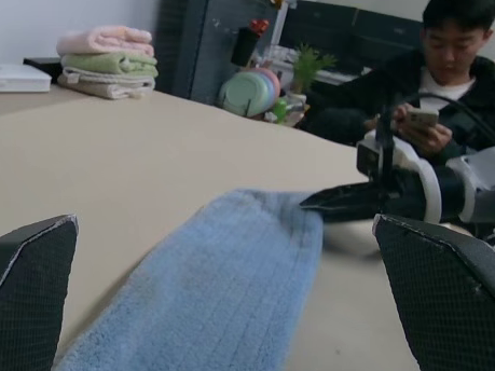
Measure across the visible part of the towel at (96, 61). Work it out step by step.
Real size: about 18.4 cm
Edges: (62, 59), (155, 66)
Apparent size = sqrt((155 - 62)^2 + (66 - 59)^2) = 93 px
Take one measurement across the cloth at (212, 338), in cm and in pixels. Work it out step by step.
Real size: about 10.1 cm
Edges: (111, 303), (283, 363)
Apparent size = sqrt((283 - 111)^2 + (363 - 303)^2) = 182 px
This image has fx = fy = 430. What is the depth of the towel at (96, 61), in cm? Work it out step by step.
Distance from the camera = focal length * real size / apparent size = 430 * 18.4 / 93 = 85.1 cm
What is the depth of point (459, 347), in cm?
6.9
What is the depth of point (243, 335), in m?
0.244
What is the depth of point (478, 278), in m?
0.067
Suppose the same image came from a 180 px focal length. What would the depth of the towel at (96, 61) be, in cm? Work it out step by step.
Distance from the camera = focal length * real size / apparent size = 180 * 18.4 / 93 = 35.6 cm
